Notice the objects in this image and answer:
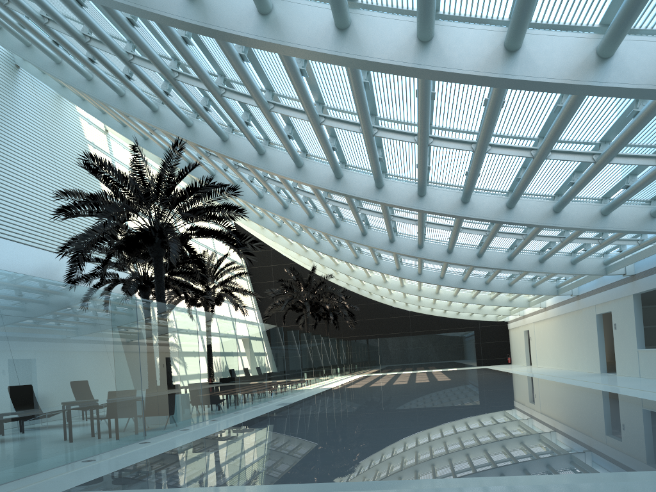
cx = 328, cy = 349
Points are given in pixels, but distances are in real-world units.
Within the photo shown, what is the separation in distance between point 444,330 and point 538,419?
33.4 m

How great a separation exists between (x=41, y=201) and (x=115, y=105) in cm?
801

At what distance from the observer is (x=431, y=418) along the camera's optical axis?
1084 cm

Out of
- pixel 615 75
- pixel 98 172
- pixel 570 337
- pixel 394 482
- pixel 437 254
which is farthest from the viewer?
pixel 570 337

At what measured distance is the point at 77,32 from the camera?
10145mm

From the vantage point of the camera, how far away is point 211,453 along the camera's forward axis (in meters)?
8.40

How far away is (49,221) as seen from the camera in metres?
19.9

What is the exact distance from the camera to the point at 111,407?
364 inches

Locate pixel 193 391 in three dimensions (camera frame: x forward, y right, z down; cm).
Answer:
(1261, -305, 93)

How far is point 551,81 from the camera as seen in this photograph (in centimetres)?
601

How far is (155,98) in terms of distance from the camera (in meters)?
13.7

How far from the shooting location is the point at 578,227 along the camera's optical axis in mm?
11786

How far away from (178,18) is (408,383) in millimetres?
19990

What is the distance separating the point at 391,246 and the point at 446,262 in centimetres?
188

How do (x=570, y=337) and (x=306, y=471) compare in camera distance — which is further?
(x=570, y=337)

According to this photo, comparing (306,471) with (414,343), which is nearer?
(306,471)

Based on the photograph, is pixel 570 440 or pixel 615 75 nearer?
pixel 615 75

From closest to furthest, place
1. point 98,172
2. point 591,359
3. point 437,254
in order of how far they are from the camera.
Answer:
point 98,172 < point 437,254 < point 591,359

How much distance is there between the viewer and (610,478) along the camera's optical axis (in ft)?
16.6

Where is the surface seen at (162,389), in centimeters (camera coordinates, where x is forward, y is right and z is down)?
(1112, -330, 78)

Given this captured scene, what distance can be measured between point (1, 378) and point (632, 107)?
9062mm

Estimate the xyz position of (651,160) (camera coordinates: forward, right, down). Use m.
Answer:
(8.86, 5.12, -3.00)

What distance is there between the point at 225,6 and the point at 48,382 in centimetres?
536
